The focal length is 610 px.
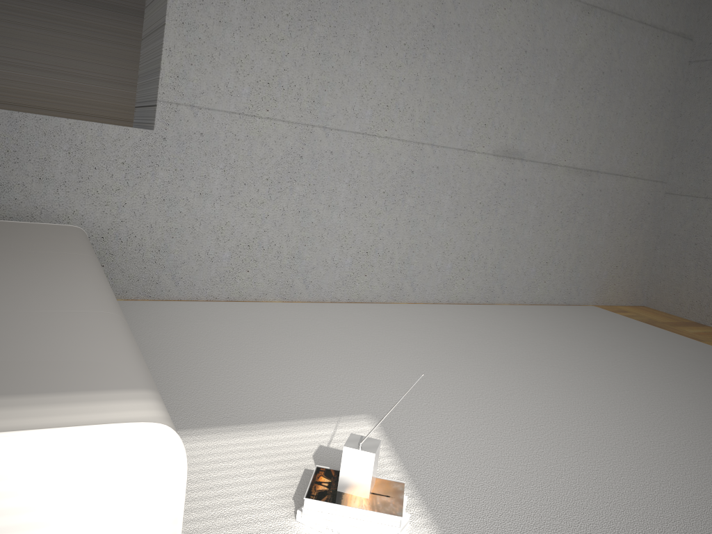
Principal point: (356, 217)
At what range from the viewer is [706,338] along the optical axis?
4799 mm

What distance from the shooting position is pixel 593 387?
3199 millimetres

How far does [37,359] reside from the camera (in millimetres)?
1237

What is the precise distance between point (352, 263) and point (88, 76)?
4.54 metres

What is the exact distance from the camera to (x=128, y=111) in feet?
24.0

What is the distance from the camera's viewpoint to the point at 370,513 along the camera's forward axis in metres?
1.62

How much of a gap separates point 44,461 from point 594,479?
189cm

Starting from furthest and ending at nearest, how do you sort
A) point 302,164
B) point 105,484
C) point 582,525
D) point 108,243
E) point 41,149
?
point 302,164
point 108,243
point 41,149
point 582,525
point 105,484

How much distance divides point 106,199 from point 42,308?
2072mm

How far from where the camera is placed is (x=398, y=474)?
2.02m

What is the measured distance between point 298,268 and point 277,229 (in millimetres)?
313

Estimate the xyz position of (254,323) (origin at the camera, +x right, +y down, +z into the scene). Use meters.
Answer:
(-0.58, 0.61, 3.51)

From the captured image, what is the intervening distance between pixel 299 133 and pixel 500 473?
2.52m

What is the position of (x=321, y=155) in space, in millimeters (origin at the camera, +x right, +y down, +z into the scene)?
(-229, -416, 4094)

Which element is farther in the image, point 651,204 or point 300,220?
point 651,204

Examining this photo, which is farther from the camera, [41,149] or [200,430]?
[41,149]

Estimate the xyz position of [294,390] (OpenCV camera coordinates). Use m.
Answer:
(-0.26, 0.73, 2.61)

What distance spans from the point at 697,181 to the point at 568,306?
64.8 inches

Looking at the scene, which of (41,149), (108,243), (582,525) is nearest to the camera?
(582,525)

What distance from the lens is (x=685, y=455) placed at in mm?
2497

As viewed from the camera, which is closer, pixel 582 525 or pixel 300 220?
pixel 582 525

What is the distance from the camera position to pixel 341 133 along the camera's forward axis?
4136 millimetres

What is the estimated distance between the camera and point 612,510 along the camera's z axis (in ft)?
6.50
